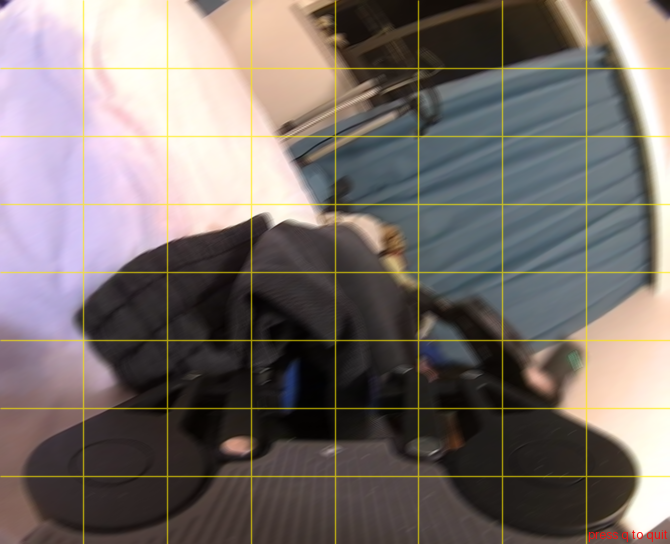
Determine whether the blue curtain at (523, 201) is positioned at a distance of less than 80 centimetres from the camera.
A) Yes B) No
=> B)
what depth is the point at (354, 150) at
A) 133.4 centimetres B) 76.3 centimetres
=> A)
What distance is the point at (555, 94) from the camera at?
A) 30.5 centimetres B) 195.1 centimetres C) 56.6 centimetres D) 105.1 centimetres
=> D)
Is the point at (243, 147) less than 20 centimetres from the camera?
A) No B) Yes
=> A)
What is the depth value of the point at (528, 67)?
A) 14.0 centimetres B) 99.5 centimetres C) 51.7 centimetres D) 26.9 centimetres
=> B)
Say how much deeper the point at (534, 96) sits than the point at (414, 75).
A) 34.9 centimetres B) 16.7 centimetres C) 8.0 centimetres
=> B)
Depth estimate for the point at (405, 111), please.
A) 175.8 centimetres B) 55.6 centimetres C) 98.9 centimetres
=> C)
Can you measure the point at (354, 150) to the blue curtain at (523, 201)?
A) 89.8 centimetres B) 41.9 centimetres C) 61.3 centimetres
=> A)
